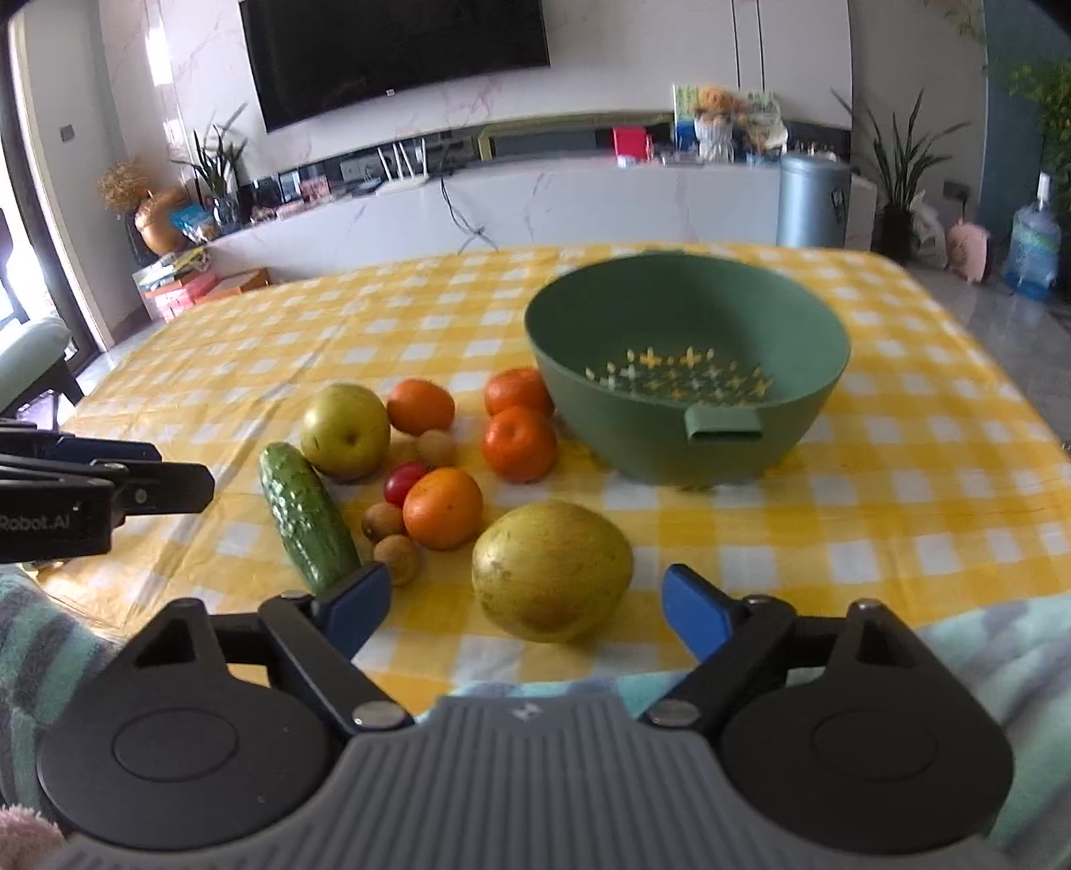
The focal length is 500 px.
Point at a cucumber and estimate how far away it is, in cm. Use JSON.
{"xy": [314, 533], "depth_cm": 24.8}
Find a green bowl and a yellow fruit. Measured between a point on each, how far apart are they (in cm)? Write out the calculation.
Green bowl: at (671, 303), depth ≈ 35.6 cm
Yellow fruit: at (552, 569), depth ≈ 19.0 cm
Difference across the image ≈ 18.4 cm
Depth difference = 35.6 − 19.0 = 16.6 cm
Total distance = √(difference across the image² + depth difference²) = √(18.4² + 16.6²) = 24.8 cm
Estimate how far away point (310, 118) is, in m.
1.599
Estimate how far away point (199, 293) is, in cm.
187.3
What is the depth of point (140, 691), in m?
0.049
